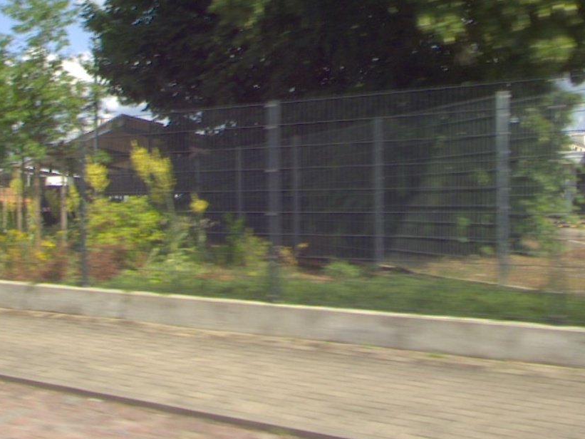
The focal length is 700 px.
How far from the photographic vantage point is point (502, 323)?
578 centimetres

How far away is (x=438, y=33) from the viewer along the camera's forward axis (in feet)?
28.7

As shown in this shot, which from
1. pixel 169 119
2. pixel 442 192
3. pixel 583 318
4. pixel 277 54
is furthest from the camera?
pixel 169 119

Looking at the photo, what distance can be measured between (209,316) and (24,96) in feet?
25.8

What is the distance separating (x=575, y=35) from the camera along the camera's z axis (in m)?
10.1

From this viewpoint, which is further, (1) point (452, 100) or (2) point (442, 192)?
(1) point (452, 100)

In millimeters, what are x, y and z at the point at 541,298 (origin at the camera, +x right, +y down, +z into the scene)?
(2549, 781, 7467)

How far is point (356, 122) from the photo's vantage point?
12.8 metres

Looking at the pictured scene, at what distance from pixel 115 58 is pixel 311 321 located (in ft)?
46.3

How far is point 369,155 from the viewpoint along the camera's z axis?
476 inches

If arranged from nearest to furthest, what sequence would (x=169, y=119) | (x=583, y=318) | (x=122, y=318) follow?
(x=583, y=318)
(x=122, y=318)
(x=169, y=119)

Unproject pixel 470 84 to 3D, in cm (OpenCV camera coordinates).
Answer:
(284, -210, 1147)

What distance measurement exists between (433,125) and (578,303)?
5091 millimetres

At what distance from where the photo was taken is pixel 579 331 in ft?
18.1

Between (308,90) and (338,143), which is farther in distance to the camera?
(308,90)

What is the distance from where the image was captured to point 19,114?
39.1 ft

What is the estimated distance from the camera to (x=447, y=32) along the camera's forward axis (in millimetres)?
8701

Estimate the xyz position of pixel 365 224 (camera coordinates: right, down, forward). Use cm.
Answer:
(116, 8, 1141)

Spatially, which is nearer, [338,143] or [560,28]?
[560,28]

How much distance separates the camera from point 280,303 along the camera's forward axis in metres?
6.72

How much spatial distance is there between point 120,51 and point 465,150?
8723mm

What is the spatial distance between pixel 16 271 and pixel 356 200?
5436 millimetres

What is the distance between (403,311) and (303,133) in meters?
9.26
